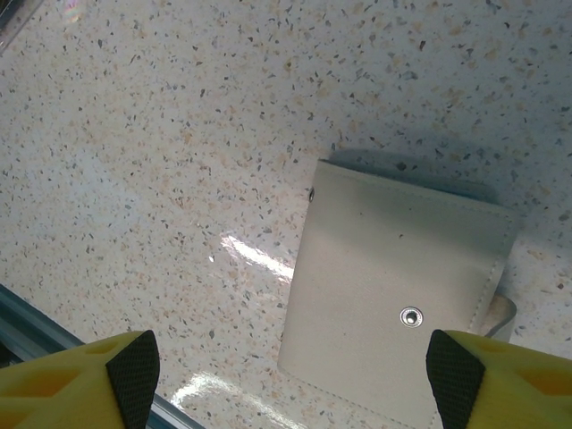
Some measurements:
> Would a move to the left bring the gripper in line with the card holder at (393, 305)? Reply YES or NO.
NO
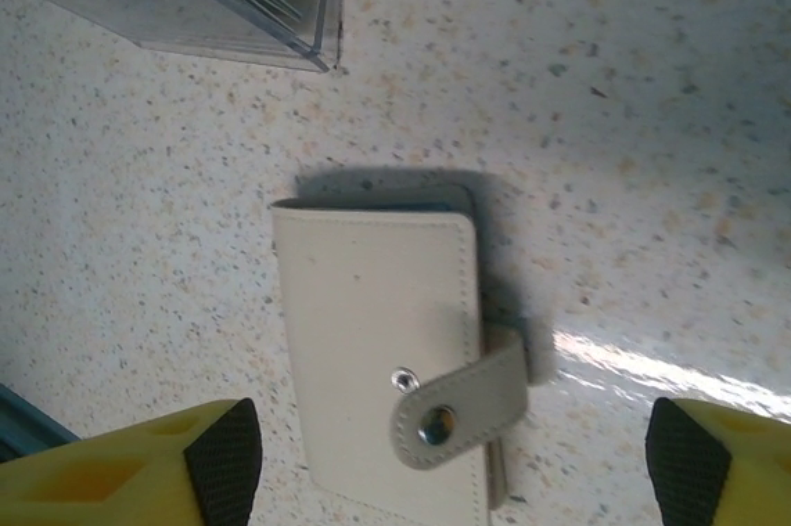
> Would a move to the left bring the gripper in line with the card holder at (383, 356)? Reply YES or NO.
YES
